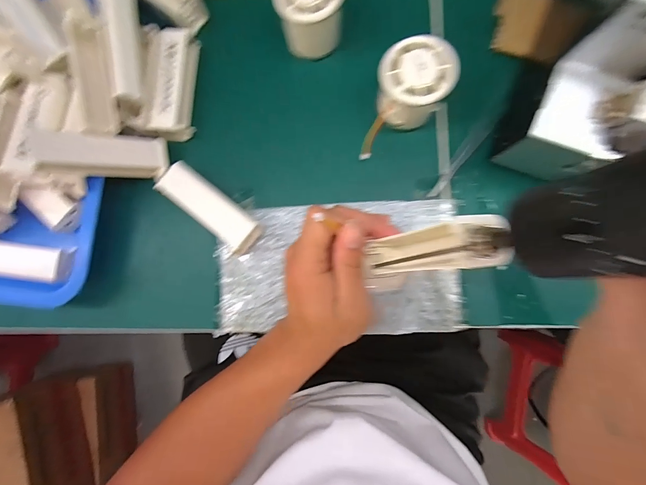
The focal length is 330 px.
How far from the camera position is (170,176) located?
310 mm

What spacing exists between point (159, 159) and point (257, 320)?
18.4cm

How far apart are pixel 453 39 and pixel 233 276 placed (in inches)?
12.62

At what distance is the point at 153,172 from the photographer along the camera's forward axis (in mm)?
327

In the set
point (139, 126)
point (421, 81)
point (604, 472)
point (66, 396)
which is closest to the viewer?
point (604, 472)

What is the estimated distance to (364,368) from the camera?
635 mm

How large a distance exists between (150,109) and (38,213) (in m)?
0.149

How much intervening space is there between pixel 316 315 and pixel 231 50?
0.959 ft

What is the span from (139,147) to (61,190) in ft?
0.271

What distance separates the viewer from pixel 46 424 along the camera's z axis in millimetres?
713

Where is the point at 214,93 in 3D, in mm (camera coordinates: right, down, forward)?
(-114, -156, 345)

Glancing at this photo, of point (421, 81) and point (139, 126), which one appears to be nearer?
point (421, 81)

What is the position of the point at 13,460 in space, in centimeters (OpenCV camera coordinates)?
(-62.7, 44.2, 64.6)

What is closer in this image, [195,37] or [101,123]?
[101,123]

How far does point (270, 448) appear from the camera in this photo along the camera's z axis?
337 mm

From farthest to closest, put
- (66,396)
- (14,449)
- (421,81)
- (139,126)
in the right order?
1. (66,396)
2. (14,449)
3. (139,126)
4. (421,81)

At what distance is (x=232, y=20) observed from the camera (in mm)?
346

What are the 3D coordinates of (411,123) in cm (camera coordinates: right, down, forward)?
(8.2, -11.2, 31.6)

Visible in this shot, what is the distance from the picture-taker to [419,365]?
2.047 ft

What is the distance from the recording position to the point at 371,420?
1.097 ft

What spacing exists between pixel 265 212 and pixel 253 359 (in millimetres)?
139

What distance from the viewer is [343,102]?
1.128 ft

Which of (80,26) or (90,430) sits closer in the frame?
(80,26)
